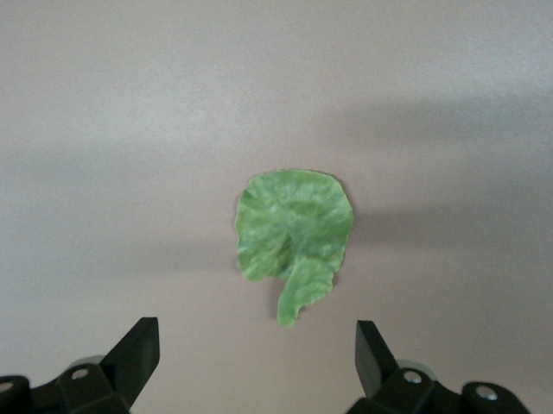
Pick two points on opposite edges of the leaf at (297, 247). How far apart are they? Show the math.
Real size ≈ 10.0 cm
Edges: (236, 230), (342, 260)
Size in the image = √((342 − 236)² + (260 − 230)²) = 110 px
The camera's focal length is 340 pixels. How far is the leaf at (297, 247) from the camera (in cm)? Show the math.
Depth = focal length × real size / size in the image = 340 × 10.0 / 110 = 30.9 cm
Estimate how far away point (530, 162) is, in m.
0.264
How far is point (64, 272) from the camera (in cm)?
33.9
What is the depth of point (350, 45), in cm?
25.7
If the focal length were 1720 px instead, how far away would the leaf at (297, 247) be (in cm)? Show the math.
Depth = focal length × real size / size in the image = 1720 × 10.0 / 110 = 156.4 cm
